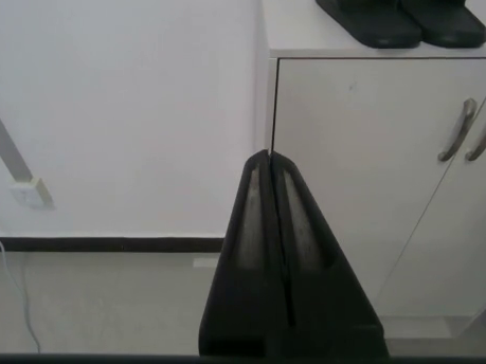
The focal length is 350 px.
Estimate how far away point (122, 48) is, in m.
0.552
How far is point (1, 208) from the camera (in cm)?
80.3
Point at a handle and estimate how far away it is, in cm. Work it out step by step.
Position in the image: (469, 104)
Edge pixels: (445, 161), (474, 100)
Apparent span = √((474 − 445)² + (161 − 100)²) = 68 px
Physical span ≈ 7.2 cm
Distance = focal length × physical span / apparent span = 350 × 7.2 / 68 = 37.1 cm
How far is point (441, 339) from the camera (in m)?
0.789
